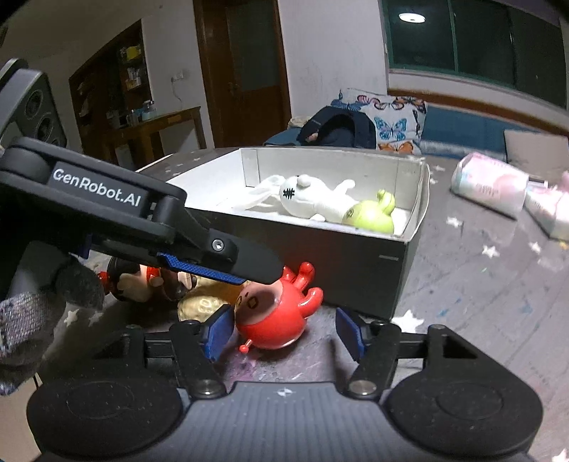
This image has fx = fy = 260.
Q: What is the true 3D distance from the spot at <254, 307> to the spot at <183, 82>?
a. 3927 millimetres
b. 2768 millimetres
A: b.
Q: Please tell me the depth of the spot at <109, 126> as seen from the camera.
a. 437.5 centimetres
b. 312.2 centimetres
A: b.
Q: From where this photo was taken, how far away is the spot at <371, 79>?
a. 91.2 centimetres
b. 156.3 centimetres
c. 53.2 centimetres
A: b.
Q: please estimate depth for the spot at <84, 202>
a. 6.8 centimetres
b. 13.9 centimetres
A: a.
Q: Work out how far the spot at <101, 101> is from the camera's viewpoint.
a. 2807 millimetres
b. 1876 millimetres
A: a.
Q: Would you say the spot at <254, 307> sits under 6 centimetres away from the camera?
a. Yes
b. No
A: b.
